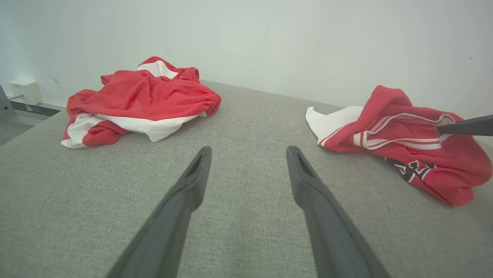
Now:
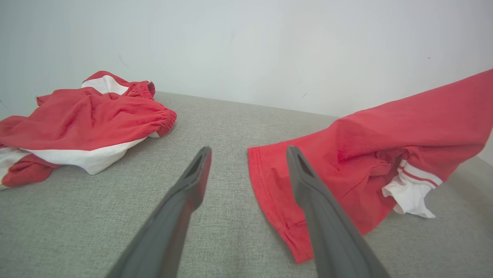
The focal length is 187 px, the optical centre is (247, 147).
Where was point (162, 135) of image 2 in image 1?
[209, 115]
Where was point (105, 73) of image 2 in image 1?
[158, 58]
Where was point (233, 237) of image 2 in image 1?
[275, 203]
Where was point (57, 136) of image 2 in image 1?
[125, 108]
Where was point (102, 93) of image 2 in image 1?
[155, 76]
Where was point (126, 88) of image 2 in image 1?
[175, 73]
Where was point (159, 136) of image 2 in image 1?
[206, 116]
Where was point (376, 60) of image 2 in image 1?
[415, 58]
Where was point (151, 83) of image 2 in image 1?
[197, 70]
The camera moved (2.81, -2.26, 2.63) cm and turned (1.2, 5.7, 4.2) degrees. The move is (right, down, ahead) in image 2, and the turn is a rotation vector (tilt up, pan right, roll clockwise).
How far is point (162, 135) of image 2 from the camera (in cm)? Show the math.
In image 1: (209, 115)
Lens distortion: small
Without the rotation = (209, 115) rotated by (-1.2, -5.7, -4.2) degrees = (187, 122)
Disparity in x = 187 - 162 = 25 px
Pixels from centre = 187 - 247 = -60 px
Depth = (focal length · move right - pixels from centre · move ahead) / disparity = (187 · 2.81 - (-60) · 2.63) / 25 = (525.47 - (-157.8)) / 25 = 683.27 / 25 = 27.3 cm
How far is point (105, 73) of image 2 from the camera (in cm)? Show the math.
In image 1: (158, 58)
Lens distortion: too large to triangulate
Estimated depth ≈ 33.4 cm
